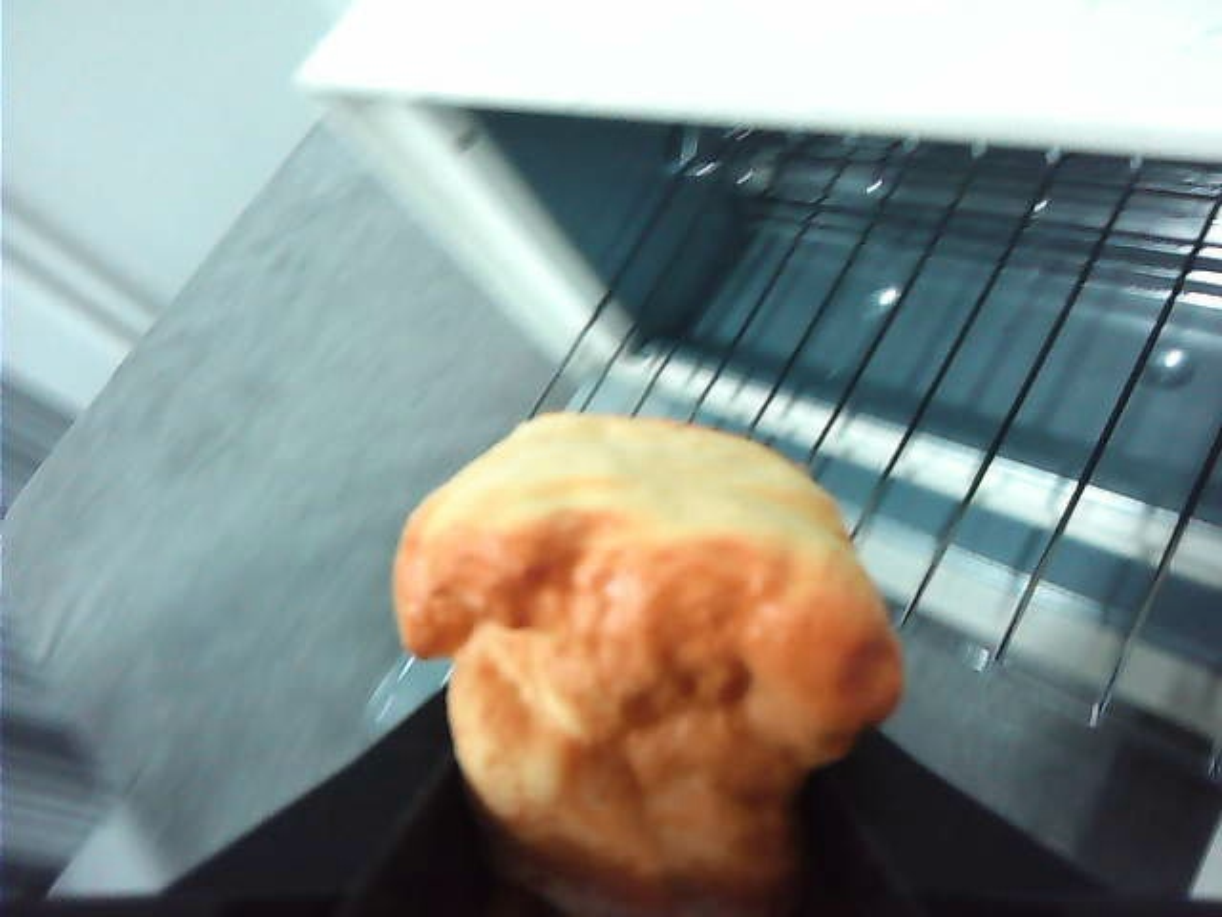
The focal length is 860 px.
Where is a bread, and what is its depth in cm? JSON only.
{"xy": [652, 602], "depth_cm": 7.5}
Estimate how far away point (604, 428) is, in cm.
10.2
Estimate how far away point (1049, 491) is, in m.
0.28
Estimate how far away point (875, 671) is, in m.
0.08
